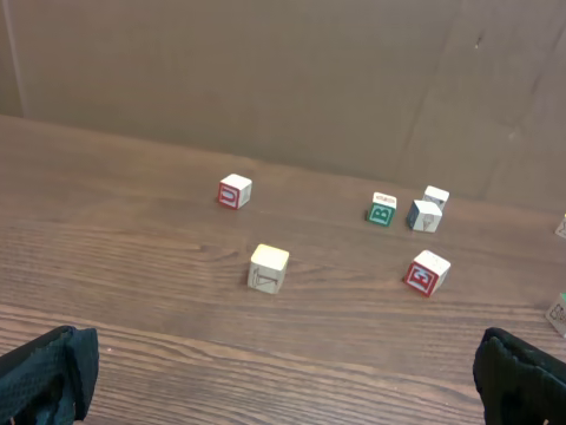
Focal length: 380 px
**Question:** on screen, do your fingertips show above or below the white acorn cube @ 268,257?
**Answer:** below

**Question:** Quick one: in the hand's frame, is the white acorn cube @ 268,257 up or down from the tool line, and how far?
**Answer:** down 11.9 cm

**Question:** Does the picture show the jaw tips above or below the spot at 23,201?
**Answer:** below

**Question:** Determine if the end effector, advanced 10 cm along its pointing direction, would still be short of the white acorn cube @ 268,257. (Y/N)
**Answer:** Y

